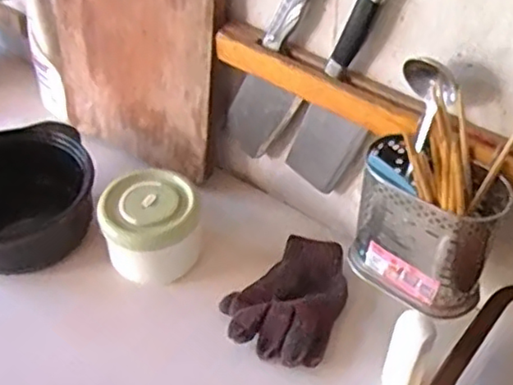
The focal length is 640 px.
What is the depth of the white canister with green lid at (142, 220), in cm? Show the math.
Edges: (149, 168), (149, 285)
Physical span ≈ 15.4 cm
Span in the image = 285 - 168 = 117 px
Depth = focal length · physical span / span in the image = 640 · 15.4 / 117 = 84.2 cm
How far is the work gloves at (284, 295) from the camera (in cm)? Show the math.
Edges: (292, 235), (292, 368)
Physical span ≈ 17.0 cm
Span in the image = 368 - 235 = 133 px
Depth = focal length · physical span / span in the image = 640 · 17.0 / 133 = 81.8 cm
